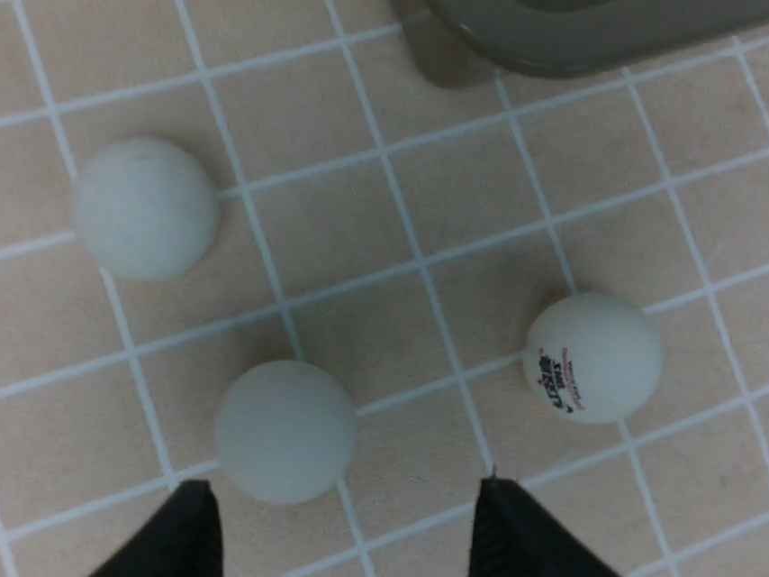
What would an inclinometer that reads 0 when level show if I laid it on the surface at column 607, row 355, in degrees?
4 deg
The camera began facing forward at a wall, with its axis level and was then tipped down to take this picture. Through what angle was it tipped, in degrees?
71 deg
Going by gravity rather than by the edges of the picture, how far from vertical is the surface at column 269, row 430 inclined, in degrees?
76 deg
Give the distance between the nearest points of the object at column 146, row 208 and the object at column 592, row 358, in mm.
98mm
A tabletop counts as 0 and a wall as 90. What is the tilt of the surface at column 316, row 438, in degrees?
13 deg
